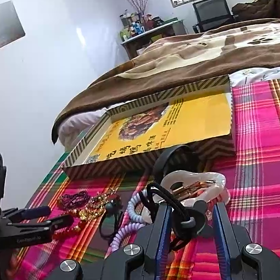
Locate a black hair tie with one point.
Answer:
[185, 221]

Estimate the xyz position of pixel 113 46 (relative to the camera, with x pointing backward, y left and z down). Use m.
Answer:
(-2.449, 0.377, -1.155)

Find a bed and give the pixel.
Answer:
[261, 45]

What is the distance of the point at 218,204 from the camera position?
0.347 feet

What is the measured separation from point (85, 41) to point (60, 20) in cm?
40.4

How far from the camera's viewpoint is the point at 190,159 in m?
0.26

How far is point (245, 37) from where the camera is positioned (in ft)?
3.49

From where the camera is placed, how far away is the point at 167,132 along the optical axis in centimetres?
37.9

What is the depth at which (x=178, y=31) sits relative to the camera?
2380 millimetres

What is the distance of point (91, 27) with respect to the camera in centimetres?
213.5

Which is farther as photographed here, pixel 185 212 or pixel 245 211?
pixel 245 211

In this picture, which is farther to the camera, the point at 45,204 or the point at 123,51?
the point at 123,51

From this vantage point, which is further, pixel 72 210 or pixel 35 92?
pixel 35 92

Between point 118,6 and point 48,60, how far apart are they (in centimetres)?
159.0

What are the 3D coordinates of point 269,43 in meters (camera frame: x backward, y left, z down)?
(-0.804, -0.591, -0.487)

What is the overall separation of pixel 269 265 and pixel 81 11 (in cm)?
256.6

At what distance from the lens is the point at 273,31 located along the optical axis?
993 mm

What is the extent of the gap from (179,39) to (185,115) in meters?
1.61

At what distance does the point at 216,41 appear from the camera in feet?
3.55
